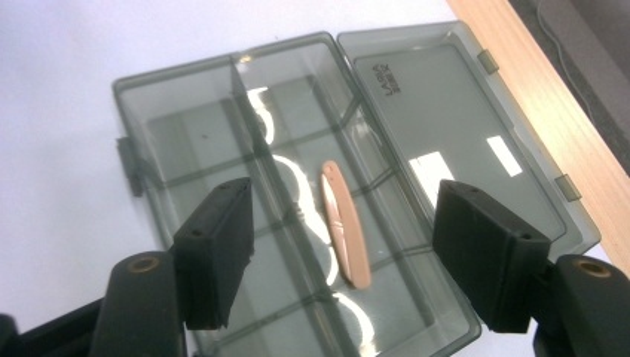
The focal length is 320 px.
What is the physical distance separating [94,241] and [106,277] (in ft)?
0.070

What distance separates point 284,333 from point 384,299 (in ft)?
0.206

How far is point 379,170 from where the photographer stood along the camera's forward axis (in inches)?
8.20

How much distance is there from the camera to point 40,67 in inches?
8.07

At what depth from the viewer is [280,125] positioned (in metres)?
0.220

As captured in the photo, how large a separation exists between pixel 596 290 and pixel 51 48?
29.0cm

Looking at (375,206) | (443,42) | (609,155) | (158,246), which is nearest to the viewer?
(158,246)

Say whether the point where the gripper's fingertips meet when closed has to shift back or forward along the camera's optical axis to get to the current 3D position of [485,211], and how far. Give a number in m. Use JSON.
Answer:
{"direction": "back", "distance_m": 0.035}

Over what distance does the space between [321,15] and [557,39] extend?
138.2 cm

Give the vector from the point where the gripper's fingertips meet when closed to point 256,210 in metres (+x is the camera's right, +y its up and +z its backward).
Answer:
(-0.045, -0.013, -0.088)

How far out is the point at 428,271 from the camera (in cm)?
19.7

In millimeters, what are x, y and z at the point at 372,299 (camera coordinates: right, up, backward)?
(35, -74, -196)

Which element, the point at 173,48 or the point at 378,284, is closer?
the point at 378,284

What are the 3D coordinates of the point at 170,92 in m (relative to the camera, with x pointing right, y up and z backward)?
(-0.086, 0.051, -0.191)

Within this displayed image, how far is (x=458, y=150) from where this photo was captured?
9.27 inches

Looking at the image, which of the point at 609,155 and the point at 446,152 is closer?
the point at 446,152

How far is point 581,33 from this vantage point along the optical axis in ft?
4.086

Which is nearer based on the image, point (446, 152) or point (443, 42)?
point (446, 152)

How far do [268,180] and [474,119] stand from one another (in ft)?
0.539

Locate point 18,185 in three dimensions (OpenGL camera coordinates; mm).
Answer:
(-168, -4, -182)

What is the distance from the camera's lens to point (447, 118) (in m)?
0.242

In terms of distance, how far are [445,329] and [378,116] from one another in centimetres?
13.0

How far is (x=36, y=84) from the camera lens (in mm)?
202

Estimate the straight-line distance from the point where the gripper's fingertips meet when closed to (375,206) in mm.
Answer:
107

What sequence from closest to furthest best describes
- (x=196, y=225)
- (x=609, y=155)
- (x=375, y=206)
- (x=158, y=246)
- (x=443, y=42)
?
(x=196, y=225)
(x=158, y=246)
(x=375, y=206)
(x=443, y=42)
(x=609, y=155)

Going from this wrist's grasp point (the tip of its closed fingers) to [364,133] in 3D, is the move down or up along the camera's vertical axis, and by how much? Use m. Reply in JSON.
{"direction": "up", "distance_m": 0.036}

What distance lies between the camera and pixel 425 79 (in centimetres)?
24.7
